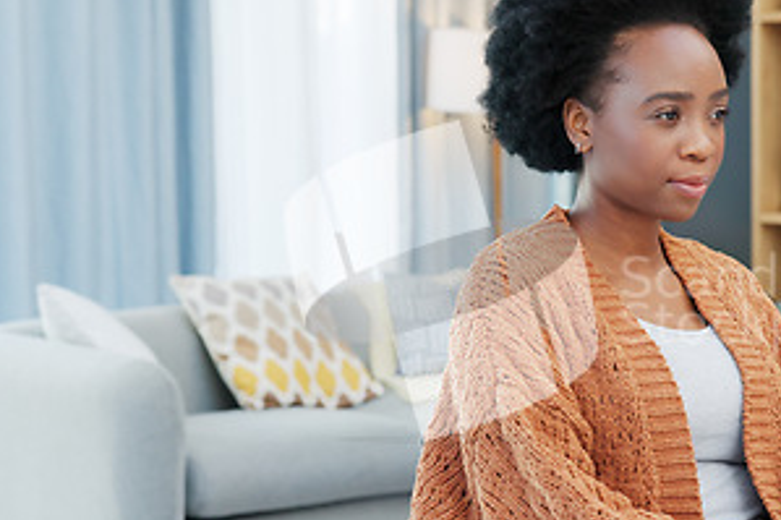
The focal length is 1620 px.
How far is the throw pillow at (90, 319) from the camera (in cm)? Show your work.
Opposite edges: (37, 286), (158, 362)
Actual size ≈ 31.5 cm
Size in pixels = sqrt((158 - 37)^2 + (362 - 286)^2) = 143 px
Distance from the camera = focal length * actual size / size in pixels = 1620 * 31.5 / 143 = 356.9 cm
